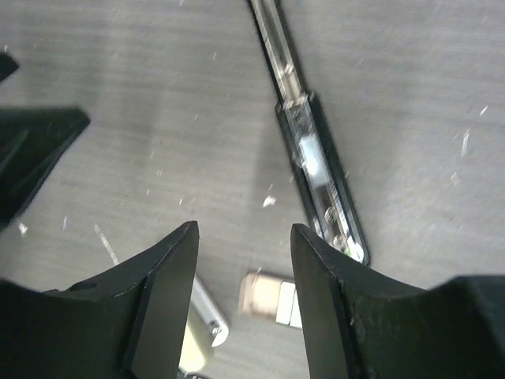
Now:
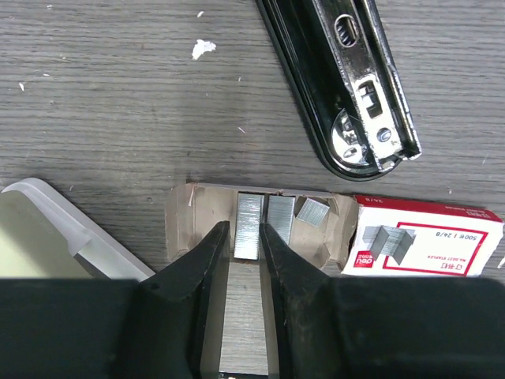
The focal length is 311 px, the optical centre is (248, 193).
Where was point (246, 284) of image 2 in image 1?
[270, 331]
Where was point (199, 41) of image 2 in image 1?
[268, 198]
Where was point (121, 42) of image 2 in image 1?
[232, 191]
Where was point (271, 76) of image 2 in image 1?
[300, 220]
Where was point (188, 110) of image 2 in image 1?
[256, 228]
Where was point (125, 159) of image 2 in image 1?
[219, 245]
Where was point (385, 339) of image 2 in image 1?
on the gripper
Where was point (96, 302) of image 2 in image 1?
on the gripper
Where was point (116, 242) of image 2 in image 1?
[202, 288]
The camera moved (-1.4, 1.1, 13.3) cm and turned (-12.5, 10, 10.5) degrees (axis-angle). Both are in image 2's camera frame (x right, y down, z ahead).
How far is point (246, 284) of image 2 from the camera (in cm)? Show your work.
In image 1: (270, 331)
Lens distortion: small
Without the rotation = (270, 331) rotated by (12.5, -10, -10.5) degrees = (233, 255)
Shift in y = 255 − 284 = -29 px
Pixels from centre = 255 − 193 = 62 px
Depth = (focal length × move down − pixels from centre × move ahead) / shift = (311 × 1.1 − 62 × 13.3) / (-29) = (342.1 − 824.6) / (-29) = -482.5 / (-29) = 16.6 cm
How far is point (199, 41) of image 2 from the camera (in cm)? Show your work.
In image 1: (268, 198)
Lens distortion: small
Without the rotation = (268, 198) rotated by (12.5, -10, -10.5) degrees = (208, 131)
Shift in y = 131 − 41 = 90 px
Pixels from centre = 131 − 193 = -62 px
Depth = (focal length × move down − pixels from centre × move ahead) / shift = (311 × 1.1 − (-62) × 13.3) / 90 = (342.1 − (-824.6)) / 90 = 1166.7 / 90 = 13.0 cm
